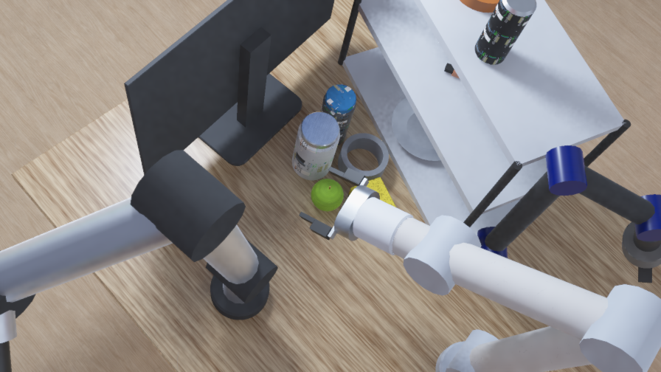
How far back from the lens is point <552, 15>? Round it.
123 cm.
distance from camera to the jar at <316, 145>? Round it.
135 cm.
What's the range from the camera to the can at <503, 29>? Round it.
108 cm.
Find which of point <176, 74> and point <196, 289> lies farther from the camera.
Point <196, 289>.
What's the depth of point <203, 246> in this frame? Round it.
77 cm.
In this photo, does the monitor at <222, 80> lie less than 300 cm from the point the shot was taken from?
Yes.
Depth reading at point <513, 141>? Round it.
111 cm.
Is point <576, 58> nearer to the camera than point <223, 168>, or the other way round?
Point <576, 58>.
